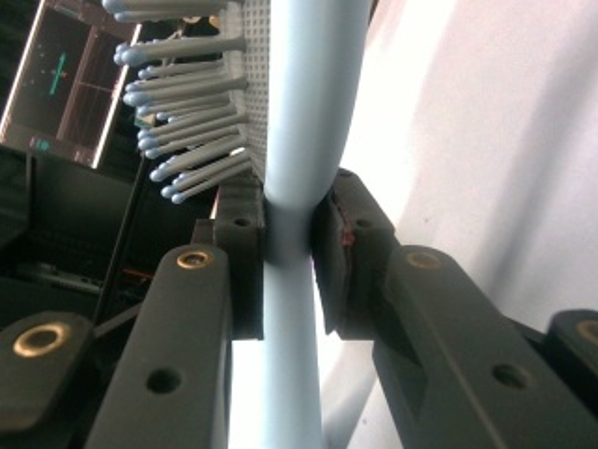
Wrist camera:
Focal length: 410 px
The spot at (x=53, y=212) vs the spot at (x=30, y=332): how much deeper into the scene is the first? 162.6 cm
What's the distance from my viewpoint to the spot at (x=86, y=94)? 144.2 cm
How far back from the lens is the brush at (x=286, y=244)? 10.2 cm
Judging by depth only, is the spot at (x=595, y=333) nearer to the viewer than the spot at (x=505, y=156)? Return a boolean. true
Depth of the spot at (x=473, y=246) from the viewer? 12.4 cm
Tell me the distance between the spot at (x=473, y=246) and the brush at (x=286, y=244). 5.9 cm
